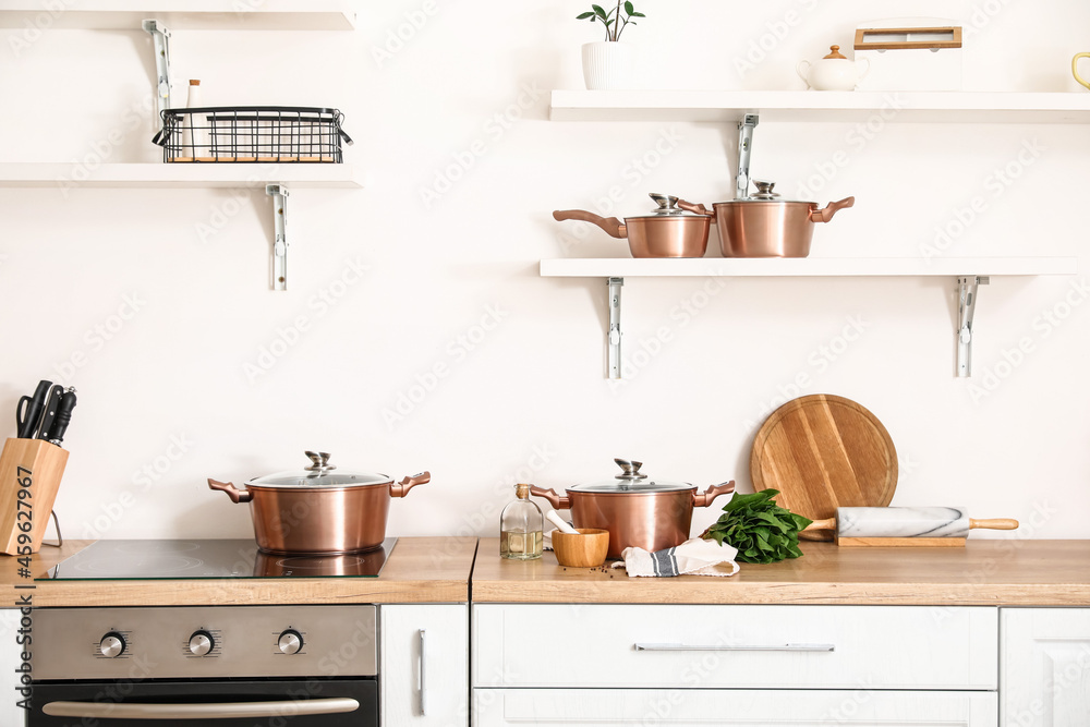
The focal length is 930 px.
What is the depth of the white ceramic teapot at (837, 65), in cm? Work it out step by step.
Edges: (796, 67), (868, 68)
Physical size across the line of sight ≈ 15.8 cm
Apparent size = √((868 - 796)² + (68 - 67)²) = 72 px
Depth = focal length · physical size / apparent size = 930 · 15.8 / 72 = 204.1 cm
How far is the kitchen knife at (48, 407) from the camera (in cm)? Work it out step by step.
Edges: (49, 381), (41, 439)
Physical size across the line of sight ≈ 12.7 cm
Apparent size = √((49 - 41)² + (439 - 381)²) = 59 px
Depth = focal length · physical size / apparent size = 930 · 12.7 / 59 = 200.2 cm
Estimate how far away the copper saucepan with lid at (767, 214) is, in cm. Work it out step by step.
Edges: (678, 203), (854, 203)
Physical size across the line of sight ≈ 37.8 cm
Apparent size = 854 - 678 = 176 px
Depth = focal length · physical size / apparent size = 930 · 37.8 / 176 = 199.7 cm
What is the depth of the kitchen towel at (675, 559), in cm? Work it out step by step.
Edges: (611, 566), (739, 565)
Physical size across the line of sight ≈ 24.4 cm
Apparent size = √((739 - 611)² + (566 - 565)²) = 128 px
Depth = focal length · physical size / apparent size = 930 · 24.4 / 128 = 177.3 cm
